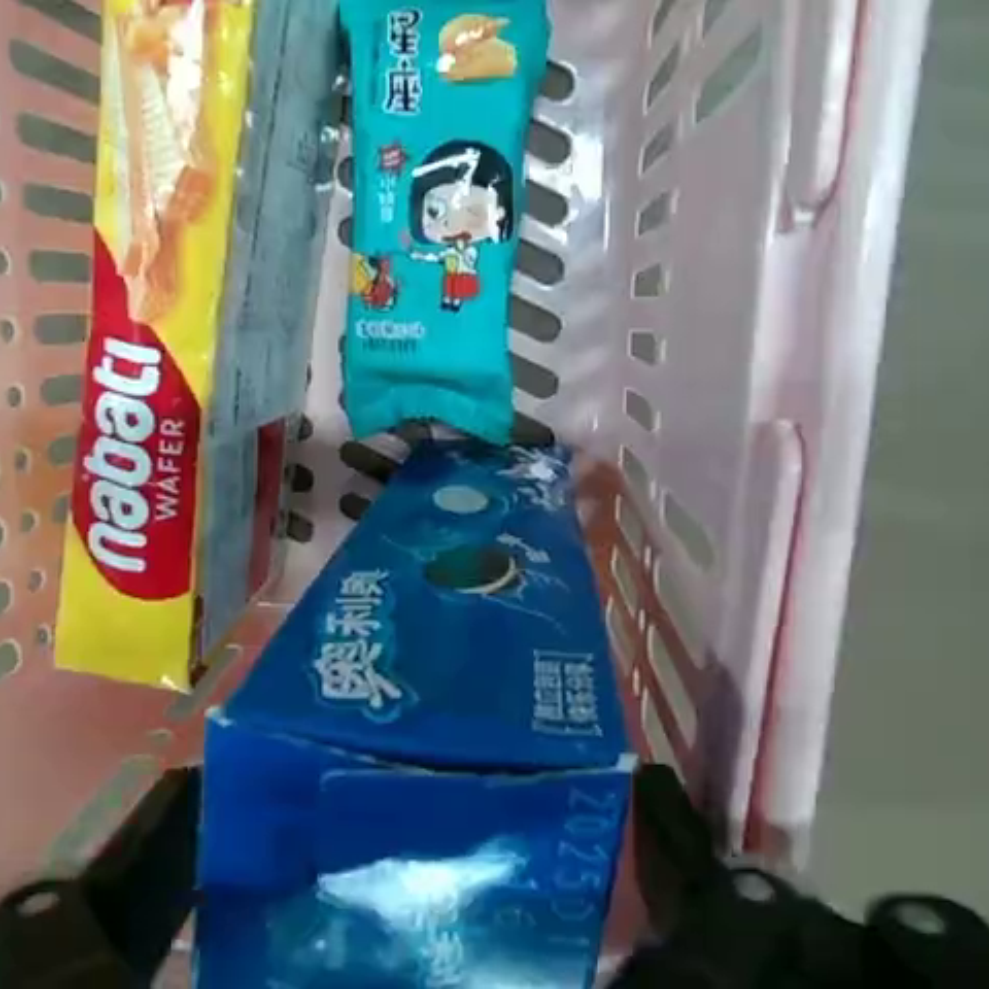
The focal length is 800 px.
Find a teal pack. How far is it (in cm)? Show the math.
Position in the image: (433, 308)
Edge pixels: (351, 222), (520, 222)
Apparent size = 520 - 351 = 169 px
Physical size ≈ 4.7 cm
Depth = focal length · physical size / apparent size = 800 · 4.7 / 169 = 22.2 cm
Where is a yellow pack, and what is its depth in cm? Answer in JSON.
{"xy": [141, 444], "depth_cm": 18.0}
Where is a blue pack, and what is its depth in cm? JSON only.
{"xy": [404, 887], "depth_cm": 10.2}
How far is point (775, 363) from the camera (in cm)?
11.9
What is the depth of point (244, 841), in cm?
10.3
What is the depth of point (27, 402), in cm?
21.1
